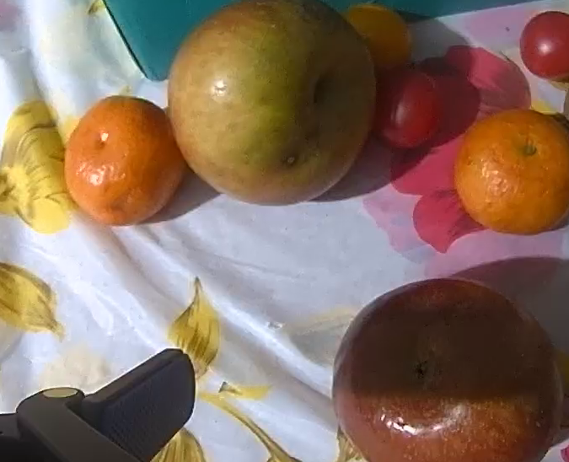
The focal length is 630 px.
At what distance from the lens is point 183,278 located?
9.06 inches

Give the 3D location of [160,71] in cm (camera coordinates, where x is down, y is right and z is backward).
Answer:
(-6.6, -5.3, -25.6)

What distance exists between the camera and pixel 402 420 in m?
0.158

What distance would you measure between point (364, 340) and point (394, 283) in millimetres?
50

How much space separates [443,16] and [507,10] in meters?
0.030

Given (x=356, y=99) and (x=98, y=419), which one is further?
(x=356, y=99)

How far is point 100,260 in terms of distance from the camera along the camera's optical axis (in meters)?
0.236

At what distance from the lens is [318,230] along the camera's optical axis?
0.758 feet

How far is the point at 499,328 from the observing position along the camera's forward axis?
0.162 meters

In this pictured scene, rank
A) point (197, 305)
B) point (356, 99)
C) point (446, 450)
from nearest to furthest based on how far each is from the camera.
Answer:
point (446, 450) < point (356, 99) < point (197, 305)

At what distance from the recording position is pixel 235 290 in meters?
0.227

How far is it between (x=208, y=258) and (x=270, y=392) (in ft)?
0.179

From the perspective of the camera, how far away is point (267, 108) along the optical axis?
0.183 meters

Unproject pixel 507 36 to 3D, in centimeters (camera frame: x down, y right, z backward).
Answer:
(-8.4, 9.4, -24.9)

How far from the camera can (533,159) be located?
0.635ft

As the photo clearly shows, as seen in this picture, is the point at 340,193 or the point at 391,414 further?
the point at 340,193

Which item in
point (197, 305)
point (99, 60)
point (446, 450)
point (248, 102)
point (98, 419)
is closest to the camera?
point (98, 419)

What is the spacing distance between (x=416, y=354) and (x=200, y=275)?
94 millimetres

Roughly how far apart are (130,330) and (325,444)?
0.082 metres

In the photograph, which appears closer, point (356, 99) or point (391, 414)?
point (391, 414)

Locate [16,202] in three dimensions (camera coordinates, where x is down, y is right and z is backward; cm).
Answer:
(-1.1, -11.4, -25.1)

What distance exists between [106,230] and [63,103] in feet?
0.226

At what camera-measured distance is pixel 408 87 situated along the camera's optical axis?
0.721 feet
